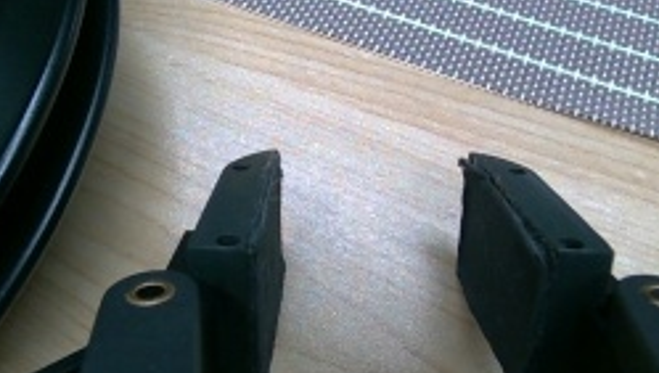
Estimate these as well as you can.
### Find the distance between the spot at (387, 35) and the camera. Answer in a sentence.
Looking through the camera, the spot at (387, 35) is about 14.2cm away.

### Which is nearer to the camera, would you say: the spot at (416, 231) or the spot at (485, 183)? Answer in a sentence.
In the depth comparison of the spot at (416, 231) and the spot at (485, 183), the closer one is the spot at (485, 183).

### Tell me the distance between the spot at (62, 234) and the spot at (546, 310). Answer in a sentence.
A string stretched from the spot at (62, 234) to the spot at (546, 310) would measure 9.2cm.

### Of the two, the spot at (67, 83) and the spot at (546, 310), which is closest to the camera? Answer in a sentence.
Looking at the spot at (67, 83) and the spot at (546, 310), what sits nearer the lens is the spot at (546, 310).

### Length of the straight line joining the spot at (485, 183) and the spot at (67, 83)? Answer in a sentence.
Measured point to point, the spot at (485, 183) and the spot at (67, 83) are 7.0cm apart.

### What distance is the spot at (62, 234) from the camera at? Answer in a sentence.
The depth of the spot at (62, 234) is 11.5cm.

### How far is the spot at (168, 19) from where the picture was taken? Answer in a sentence.
From the viewpoint of this photo, the spot at (168, 19) is 14.4cm away.

